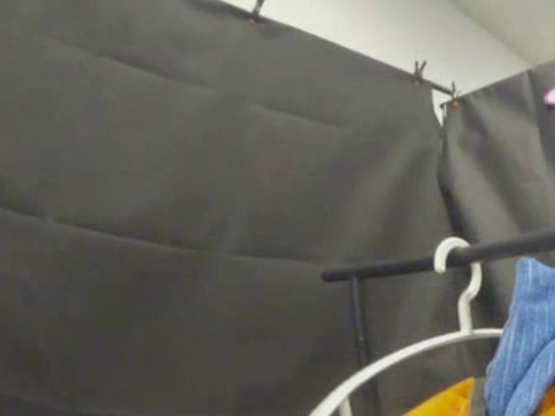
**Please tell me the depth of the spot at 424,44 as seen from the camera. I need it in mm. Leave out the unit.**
1843

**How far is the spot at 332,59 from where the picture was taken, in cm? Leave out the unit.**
123.9

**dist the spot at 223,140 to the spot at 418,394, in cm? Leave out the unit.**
76.3

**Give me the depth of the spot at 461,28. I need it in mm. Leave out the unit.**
2123

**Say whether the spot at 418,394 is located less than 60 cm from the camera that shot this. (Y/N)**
N

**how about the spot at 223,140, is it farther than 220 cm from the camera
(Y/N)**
N

